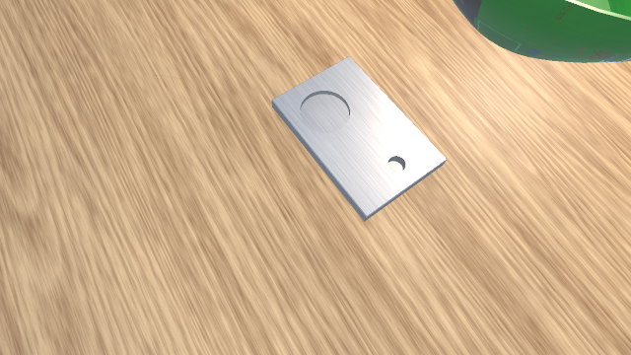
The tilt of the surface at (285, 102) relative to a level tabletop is 0°.
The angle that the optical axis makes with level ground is 66°.
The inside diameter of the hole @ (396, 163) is 0.4 in.
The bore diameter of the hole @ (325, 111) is 1.3 in.
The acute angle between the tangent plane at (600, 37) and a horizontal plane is 67°.
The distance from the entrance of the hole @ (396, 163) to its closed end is 0.3 in.
